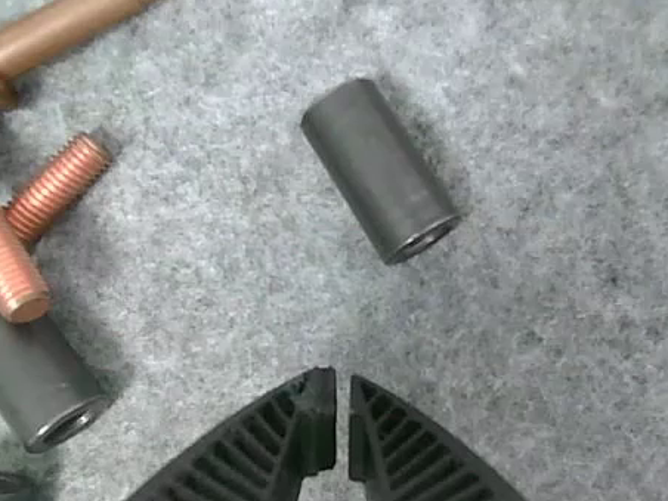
The camera is separated from the spot at (x=55, y=436) by five inches.
A string stretched from the spot at (x=331, y=246) to the lone sleeve located at (x=380, y=170) would measure one inch.
The distance from the spot at (x=421, y=74) to the spot at (x=55, y=436) is four inches.
A string stretched from the spot at (x=472, y=21) to the spot at (x=380, y=68) would measure one inch.
